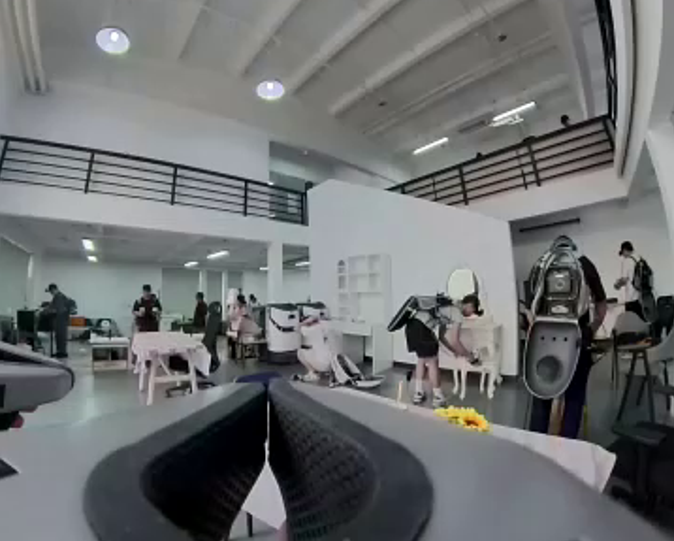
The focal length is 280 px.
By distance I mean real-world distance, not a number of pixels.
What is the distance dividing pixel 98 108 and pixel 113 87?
53.4 cm

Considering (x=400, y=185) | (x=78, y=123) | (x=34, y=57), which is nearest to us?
(x=34, y=57)

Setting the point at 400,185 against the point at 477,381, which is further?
the point at 400,185

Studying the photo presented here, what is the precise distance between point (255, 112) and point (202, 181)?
2.239 metres

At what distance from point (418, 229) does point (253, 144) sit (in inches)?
152.30

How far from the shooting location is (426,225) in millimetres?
4388

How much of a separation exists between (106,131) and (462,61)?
24.243 ft

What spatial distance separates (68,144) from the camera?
3030 mm

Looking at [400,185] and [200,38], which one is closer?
[200,38]

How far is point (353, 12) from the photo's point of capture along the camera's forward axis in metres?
4.194

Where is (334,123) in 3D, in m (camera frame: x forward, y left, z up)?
(7.281, -0.042, 4.022)

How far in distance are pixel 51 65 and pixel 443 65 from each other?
796.5 centimetres

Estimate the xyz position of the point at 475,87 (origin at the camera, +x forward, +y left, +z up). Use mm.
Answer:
(6115, -3608, 4337)

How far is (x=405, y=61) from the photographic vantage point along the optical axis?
5264 mm

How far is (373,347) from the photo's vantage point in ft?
14.327

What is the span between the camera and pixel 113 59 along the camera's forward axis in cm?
340.1

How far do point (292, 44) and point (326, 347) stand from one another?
5.793m

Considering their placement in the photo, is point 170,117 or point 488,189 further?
point 488,189

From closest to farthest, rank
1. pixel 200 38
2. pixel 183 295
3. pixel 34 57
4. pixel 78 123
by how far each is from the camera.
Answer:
pixel 34 57 < pixel 78 123 < pixel 200 38 < pixel 183 295

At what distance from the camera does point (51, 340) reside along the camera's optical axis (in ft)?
12.929

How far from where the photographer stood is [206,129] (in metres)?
4.827

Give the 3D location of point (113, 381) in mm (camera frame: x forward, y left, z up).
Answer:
(3176, 3091, -1704)

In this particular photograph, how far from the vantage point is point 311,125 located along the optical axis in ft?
22.087
